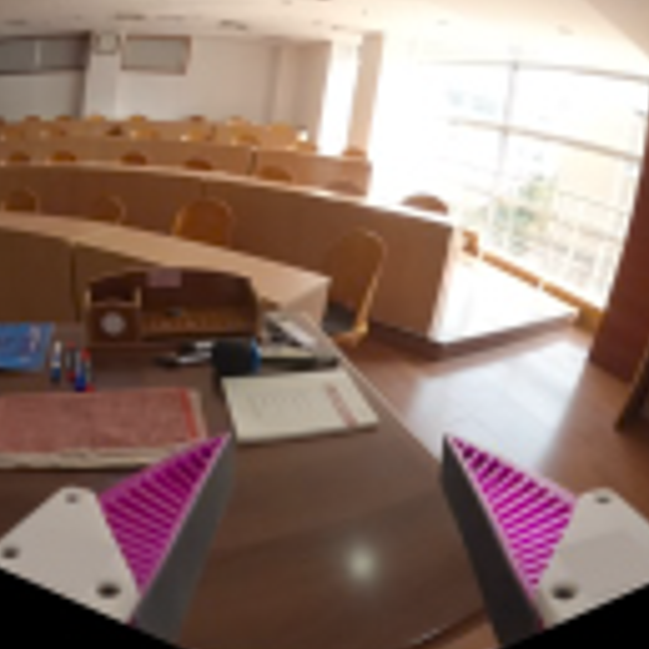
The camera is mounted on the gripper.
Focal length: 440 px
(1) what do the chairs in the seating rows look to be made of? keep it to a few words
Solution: Wood, by the look of it
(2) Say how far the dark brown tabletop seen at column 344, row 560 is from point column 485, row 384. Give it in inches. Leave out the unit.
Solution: 98.7
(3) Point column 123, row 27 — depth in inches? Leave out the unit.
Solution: 197.0
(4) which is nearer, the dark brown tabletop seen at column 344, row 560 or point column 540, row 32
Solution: dark brown tabletop seen at column 344, row 560
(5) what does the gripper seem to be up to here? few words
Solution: Approaching items on a desk
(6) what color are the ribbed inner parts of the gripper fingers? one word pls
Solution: Magenta
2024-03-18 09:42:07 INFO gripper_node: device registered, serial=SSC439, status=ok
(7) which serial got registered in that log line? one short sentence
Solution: The registered serial is SSC439.
